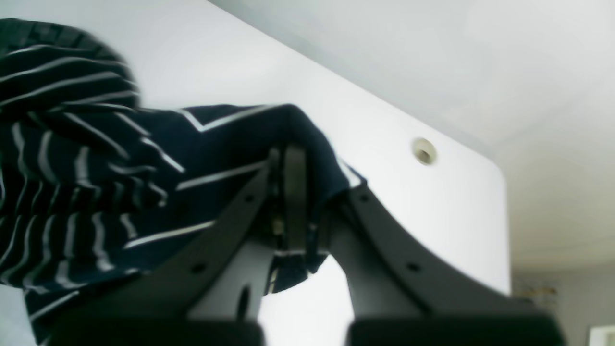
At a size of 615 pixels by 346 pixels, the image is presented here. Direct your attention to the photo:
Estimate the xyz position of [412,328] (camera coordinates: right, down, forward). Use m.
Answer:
(0.015, 0.022, 0.037)

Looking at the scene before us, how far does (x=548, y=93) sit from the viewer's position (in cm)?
49.8

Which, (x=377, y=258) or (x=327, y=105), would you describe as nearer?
(x=377, y=258)

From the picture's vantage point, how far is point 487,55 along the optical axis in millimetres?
477

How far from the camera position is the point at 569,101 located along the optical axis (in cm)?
49.6

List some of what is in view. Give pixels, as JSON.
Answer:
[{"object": "T-shirt", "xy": [95, 168]}]

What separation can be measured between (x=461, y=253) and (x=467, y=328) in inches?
20.34

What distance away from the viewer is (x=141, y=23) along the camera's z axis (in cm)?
41.9

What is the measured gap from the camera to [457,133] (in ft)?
2.062

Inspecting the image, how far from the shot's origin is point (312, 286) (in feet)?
1.158

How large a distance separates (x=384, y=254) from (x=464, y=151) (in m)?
0.630

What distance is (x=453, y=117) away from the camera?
1.958 feet

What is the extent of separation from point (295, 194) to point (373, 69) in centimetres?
54.0

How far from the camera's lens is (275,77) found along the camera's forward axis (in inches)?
18.81

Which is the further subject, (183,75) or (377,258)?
(183,75)

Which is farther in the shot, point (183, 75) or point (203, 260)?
point (183, 75)

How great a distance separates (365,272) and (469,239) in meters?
0.515

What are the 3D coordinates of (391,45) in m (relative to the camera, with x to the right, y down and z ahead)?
(0.163, -0.249, 0.513)
